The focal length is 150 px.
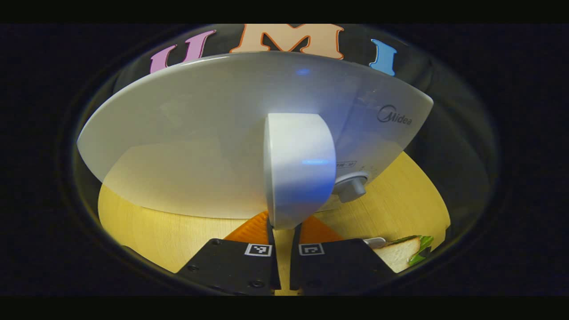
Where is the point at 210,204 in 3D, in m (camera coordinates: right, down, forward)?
(-0.076, 0.049, 0.126)

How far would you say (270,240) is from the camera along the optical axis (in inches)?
3.30

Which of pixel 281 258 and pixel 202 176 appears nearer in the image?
pixel 202 176

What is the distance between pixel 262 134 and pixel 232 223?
16.7 cm

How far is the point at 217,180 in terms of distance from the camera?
0.092m

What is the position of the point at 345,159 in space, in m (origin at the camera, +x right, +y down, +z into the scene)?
(0.040, -0.002, 0.087)

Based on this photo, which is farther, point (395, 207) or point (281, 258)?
point (395, 207)

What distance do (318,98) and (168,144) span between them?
83mm

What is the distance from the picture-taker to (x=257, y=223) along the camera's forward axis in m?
0.108

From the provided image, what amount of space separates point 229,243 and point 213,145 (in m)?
0.066

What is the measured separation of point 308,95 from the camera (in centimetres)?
5.0

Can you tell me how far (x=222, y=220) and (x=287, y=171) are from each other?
180mm

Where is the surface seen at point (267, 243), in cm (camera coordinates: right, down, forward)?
(-1.1, 6.1, 7.9)

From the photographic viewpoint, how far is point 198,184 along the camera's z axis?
0.311ft

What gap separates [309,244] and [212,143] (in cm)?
8.5

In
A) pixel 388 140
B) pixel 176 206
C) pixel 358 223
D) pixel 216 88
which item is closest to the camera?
pixel 216 88

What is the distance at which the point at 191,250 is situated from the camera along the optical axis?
134 millimetres

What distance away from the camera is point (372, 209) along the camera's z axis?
0.219 m

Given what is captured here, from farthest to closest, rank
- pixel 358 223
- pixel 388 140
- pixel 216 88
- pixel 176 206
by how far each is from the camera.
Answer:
pixel 358 223 → pixel 176 206 → pixel 388 140 → pixel 216 88

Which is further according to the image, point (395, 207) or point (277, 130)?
point (395, 207)

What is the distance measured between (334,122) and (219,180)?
83mm

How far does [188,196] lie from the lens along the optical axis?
0.110 metres

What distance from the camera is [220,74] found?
39mm
